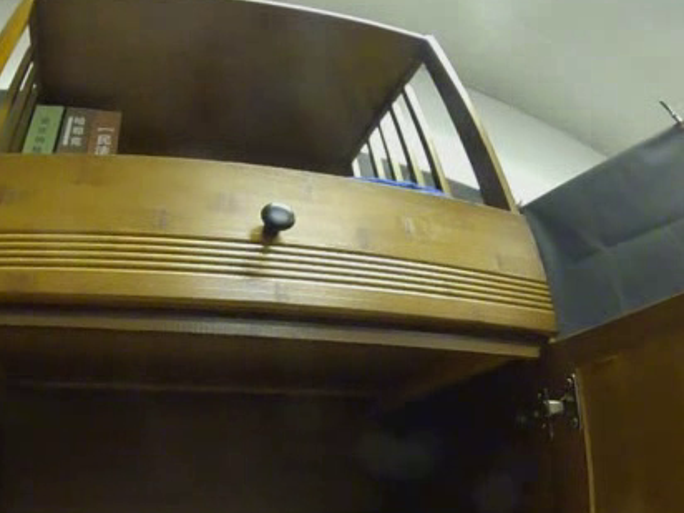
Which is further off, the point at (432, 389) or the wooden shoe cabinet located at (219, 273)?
The point at (432, 389) is the more distant one.

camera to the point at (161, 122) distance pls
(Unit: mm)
I'd say 882 millimetres.

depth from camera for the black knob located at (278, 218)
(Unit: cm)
That's 40.8 centimetres.

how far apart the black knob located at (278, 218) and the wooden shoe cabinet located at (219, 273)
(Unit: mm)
Somewhere around 68 millimetres.

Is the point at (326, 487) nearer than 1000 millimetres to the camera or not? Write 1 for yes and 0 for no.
1

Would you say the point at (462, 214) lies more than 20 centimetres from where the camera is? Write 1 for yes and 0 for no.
1

